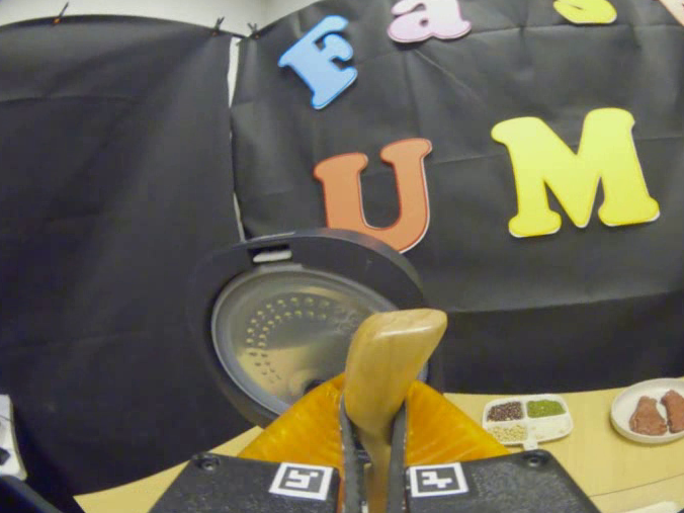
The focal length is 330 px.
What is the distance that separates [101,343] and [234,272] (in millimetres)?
705

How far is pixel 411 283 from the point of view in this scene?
0.632 feet

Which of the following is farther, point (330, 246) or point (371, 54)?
point (371, 54)

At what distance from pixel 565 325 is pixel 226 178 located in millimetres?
997

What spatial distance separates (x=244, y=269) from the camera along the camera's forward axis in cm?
21.2

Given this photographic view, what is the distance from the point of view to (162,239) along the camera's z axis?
2.527 feet

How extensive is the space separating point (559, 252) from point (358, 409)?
0.675 metres

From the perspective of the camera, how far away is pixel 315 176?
0.845 m

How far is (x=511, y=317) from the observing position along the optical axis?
64.4 centimetres

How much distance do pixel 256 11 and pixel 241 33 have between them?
191 mm

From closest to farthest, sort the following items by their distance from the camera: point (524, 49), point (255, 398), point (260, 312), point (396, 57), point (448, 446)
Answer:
point (448, 446), point (260, 312), point (255, 398), point (524, 49), point (396, 57)

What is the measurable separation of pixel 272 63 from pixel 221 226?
2.084 ft

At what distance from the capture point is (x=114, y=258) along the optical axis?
677 millimetres

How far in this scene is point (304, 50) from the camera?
2.748 feet

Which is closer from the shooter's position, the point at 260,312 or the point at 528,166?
the point at 260,312

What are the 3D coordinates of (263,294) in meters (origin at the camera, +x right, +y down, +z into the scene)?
(-0.057, 0.031, 0.230)

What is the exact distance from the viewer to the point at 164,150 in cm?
78.1

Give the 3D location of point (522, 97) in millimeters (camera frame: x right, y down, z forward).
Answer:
(418, -425, 597)

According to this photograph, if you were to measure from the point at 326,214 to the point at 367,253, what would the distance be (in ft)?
2.157

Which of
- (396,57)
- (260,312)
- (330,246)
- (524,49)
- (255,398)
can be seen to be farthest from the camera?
(396,57)

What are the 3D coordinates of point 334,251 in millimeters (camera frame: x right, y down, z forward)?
(-5, -3, 195)

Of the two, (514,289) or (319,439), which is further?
(514,289)

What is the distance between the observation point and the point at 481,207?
671 mm
